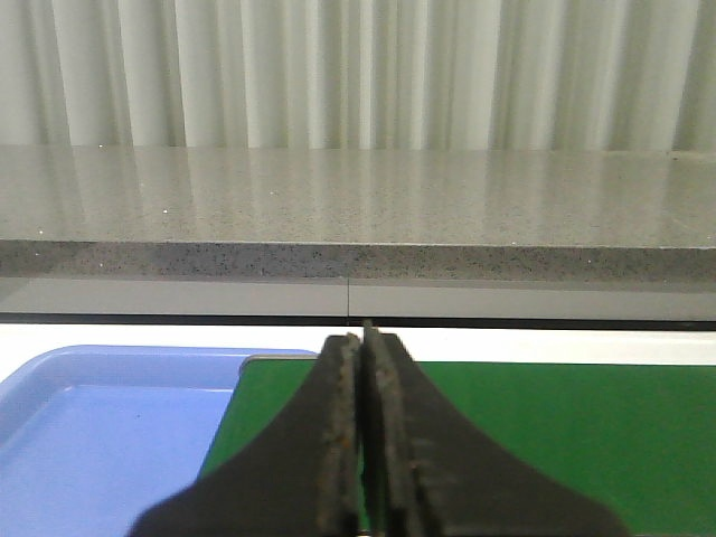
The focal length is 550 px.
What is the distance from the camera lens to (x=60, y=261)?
582mm

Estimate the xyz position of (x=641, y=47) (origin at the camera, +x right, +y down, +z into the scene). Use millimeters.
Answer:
(525, -364, 1028)

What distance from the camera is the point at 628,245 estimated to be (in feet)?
1.831

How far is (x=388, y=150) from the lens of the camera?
3.654 feet

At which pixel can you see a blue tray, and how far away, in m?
(101, 436), 0.422 m

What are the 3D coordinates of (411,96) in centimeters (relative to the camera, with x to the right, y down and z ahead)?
(10.3, -28.9, 108.4)

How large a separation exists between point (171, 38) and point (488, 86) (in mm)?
623

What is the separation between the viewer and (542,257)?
56.1 cm

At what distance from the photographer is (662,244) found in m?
0.562

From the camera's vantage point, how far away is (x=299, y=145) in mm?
1134

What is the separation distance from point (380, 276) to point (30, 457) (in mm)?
337

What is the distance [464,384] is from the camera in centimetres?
37.0

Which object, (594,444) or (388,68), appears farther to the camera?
(388,68)

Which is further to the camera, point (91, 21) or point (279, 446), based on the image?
point (91, 21)

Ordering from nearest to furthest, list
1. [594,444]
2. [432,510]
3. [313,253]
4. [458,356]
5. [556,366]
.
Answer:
1. [432,510]
2. [594,444]
3. [556,366]
4. [458,356]
5. [313,253]

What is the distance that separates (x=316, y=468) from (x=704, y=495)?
0.293 meters

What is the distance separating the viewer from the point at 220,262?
0.576 metres

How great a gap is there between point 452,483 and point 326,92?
1082 mm
